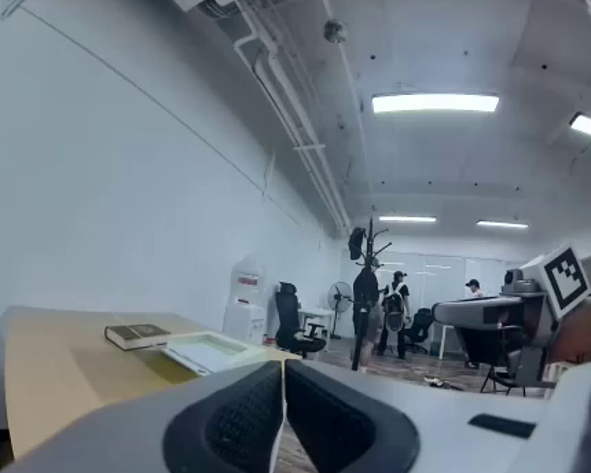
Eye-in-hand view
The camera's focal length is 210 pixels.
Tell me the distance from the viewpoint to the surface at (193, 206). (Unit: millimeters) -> It's about 1486 millimeters away.
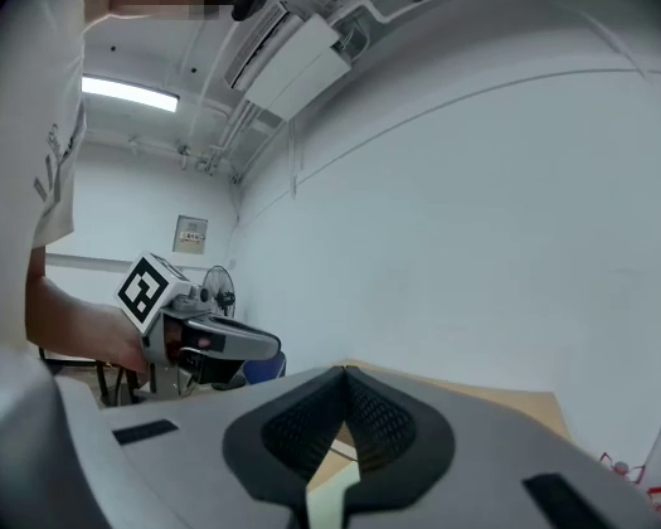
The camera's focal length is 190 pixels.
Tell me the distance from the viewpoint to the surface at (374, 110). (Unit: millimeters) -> It's about 1155 millimeters away.
